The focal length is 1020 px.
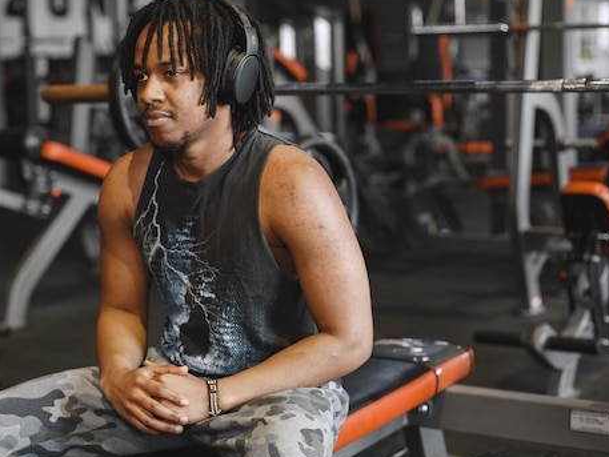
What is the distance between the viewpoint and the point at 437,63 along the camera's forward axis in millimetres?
6727

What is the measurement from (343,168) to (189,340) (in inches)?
32.9

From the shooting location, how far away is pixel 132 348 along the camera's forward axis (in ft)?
4.97

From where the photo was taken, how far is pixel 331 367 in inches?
54.9

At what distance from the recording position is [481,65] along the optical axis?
9280 mm

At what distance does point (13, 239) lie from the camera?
5.96 m

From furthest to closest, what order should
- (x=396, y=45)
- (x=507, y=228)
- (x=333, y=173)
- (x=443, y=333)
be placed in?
(x=396, y=45), (x=507, y=228), (x=443, y=333), (x=333, y=173)

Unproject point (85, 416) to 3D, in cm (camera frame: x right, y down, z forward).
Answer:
(-31, 27, 145)

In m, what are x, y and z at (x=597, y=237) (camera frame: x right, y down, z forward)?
(0.76, 0.02, 2.65)

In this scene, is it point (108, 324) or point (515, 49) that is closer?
point (108, 324)

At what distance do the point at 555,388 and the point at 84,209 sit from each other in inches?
82.7

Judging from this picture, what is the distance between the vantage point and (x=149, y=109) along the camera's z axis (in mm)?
1403

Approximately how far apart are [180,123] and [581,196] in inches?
57.3

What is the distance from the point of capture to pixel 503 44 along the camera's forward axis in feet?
16.0

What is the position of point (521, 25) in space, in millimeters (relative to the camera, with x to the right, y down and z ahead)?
(728, -679, 3448)

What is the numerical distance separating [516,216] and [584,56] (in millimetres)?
6216

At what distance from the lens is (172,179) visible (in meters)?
1.50

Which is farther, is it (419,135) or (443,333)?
(419,135)

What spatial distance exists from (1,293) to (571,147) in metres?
2.55

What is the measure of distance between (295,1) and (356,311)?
936cm

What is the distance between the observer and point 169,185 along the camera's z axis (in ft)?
4.91

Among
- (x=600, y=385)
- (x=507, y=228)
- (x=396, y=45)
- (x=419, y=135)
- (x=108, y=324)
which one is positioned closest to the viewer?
(x=108, y=324)
